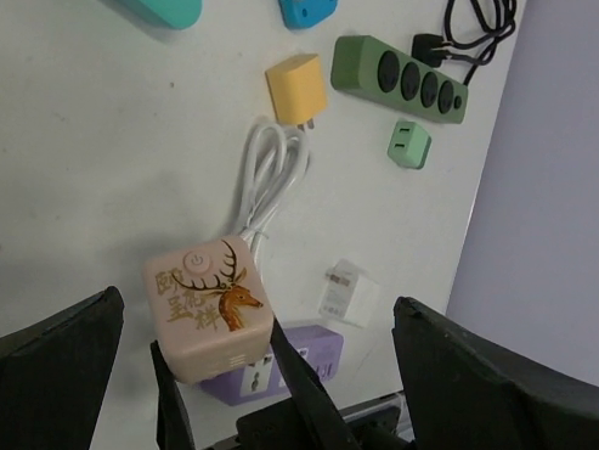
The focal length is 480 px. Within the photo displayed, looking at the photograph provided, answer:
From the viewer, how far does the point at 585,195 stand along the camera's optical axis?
0.765 meters

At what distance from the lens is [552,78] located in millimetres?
818

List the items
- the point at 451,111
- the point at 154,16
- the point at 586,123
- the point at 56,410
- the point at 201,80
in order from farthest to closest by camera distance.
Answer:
the point at 586,123 → the point at 451,111 → the point at 201,80 → the point at 154,16 → the point at 56,410

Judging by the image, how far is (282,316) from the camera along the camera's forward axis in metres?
0.451

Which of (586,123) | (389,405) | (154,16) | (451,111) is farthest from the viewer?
(586,123)

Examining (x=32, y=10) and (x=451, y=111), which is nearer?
(x=32, y=10)

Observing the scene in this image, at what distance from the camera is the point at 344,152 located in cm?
47.5

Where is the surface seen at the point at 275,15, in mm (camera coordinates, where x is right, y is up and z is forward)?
(-19, 158, 365)

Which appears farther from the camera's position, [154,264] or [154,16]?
[154,16]

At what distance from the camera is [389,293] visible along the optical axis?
2.020 ft

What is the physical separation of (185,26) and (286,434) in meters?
0.245

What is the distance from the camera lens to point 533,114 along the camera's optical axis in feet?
2.715

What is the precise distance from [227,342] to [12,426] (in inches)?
5.50

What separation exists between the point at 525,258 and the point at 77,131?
29.38 inches

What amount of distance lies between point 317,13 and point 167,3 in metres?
0.154

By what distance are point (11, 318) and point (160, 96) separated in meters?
0.159

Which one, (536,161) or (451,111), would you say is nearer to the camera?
(451,111)

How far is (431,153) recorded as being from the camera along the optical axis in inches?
24.72

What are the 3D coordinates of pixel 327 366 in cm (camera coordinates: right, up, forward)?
(2.8, -14.3, 47.4)

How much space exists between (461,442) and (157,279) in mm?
170

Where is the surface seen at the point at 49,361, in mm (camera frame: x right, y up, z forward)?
(-54, -30, 99)

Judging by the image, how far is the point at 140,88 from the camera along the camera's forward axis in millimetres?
290

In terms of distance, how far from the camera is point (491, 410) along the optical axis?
82 millimetres
